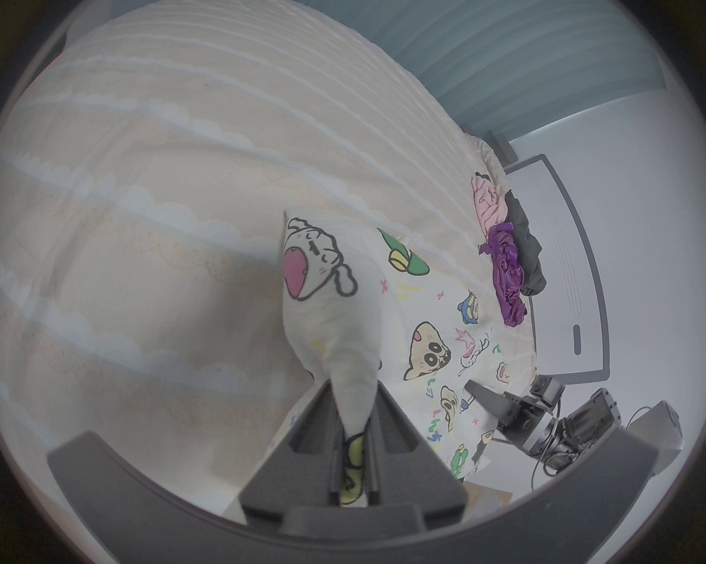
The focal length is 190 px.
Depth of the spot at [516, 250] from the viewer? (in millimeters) 436 millimeters
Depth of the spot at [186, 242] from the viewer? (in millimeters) 82 millimeters
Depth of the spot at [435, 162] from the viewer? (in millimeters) 331 millimeters
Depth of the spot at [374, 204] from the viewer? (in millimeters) 180 millimeters
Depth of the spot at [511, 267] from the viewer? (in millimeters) 430 millimeters
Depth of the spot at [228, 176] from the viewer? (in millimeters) 101 millimeters
